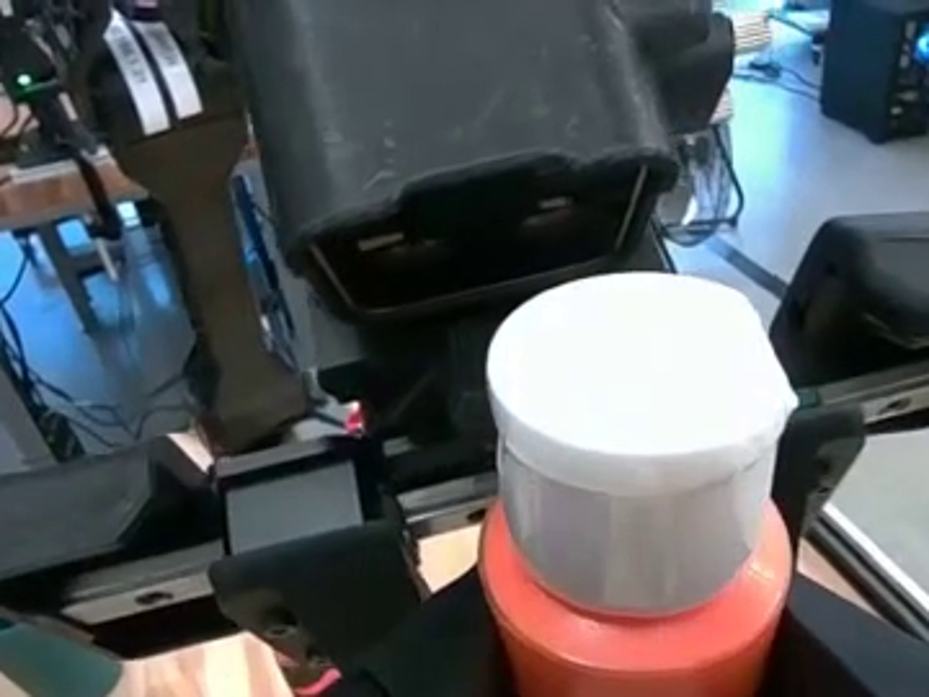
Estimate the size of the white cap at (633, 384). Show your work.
Physical size ≈ 2.6 cm
Edges: (489, 384), (788, 384)
Size in pixels = 788 − 489 = 299 px
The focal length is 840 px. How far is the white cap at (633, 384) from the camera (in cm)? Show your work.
Distance = focal length × physical size ÷ size in pixels = 840 × 2.6 ÷ 299 = 7.3 cm
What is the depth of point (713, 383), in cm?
7.1
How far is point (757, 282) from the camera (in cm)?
269.2
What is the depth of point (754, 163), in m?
3.420
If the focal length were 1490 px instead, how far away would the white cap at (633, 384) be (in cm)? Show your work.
Distance = focal length × physical size ÷ size in pixels = 1490 × 2.6 ÷ 299 = 13.0 cm
